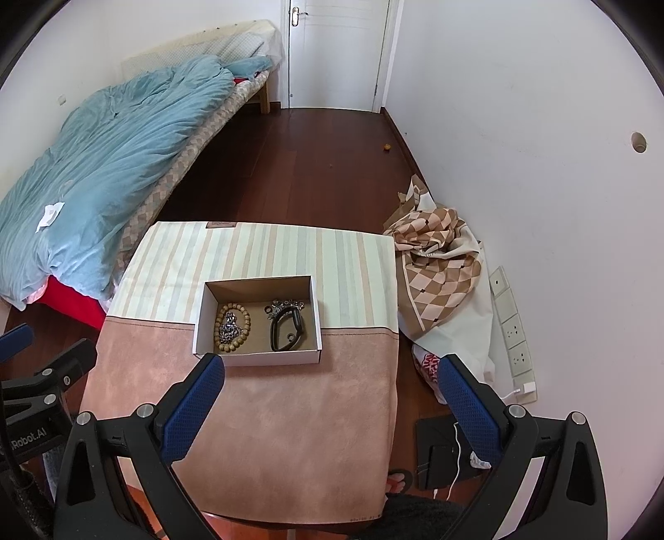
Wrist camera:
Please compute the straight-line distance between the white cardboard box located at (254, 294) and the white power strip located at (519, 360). 73.5 centimetres
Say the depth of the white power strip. 57.6 centimetres
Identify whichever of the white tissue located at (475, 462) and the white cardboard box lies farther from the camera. the white tissue
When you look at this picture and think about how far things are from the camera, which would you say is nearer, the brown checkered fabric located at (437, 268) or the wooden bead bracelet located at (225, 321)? the wooden bead bracelet
